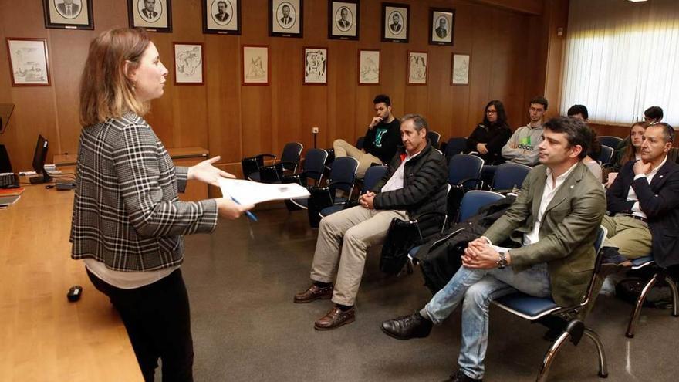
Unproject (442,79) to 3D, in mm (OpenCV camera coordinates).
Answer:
(1698, -1844, 8008)

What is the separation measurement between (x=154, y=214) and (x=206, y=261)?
323cm

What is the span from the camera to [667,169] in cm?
332

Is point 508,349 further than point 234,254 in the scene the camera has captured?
No

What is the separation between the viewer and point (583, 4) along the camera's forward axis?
25.7ft

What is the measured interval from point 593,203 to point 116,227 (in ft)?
7.08

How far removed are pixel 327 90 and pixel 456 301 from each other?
4965 mm

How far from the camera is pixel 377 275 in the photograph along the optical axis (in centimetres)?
412

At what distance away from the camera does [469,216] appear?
3414 mm

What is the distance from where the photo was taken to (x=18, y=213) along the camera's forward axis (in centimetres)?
310

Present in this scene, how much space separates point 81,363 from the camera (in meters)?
1.48

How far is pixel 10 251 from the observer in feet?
7.83

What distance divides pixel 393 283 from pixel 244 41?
4084 millimetres

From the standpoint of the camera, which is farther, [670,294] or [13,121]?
[13,121]

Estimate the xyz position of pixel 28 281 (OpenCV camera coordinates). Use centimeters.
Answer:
(-131, 38, 205)

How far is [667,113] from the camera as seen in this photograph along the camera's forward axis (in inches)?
269

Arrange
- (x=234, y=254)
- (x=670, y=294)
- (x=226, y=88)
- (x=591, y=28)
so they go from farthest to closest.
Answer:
(x=591, y=28) > (x=226, y=88) > (x=234, y=254) > (x=670, y=294)

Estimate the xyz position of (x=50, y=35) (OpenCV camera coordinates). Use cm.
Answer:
(-327, -176, 550)

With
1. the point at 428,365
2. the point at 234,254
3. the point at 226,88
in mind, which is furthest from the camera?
the point at 226,88

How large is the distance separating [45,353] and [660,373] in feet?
9.97

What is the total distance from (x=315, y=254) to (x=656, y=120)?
4273 mm

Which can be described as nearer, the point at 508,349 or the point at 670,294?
the point at 508,349

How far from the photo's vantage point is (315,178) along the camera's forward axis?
5695 mm
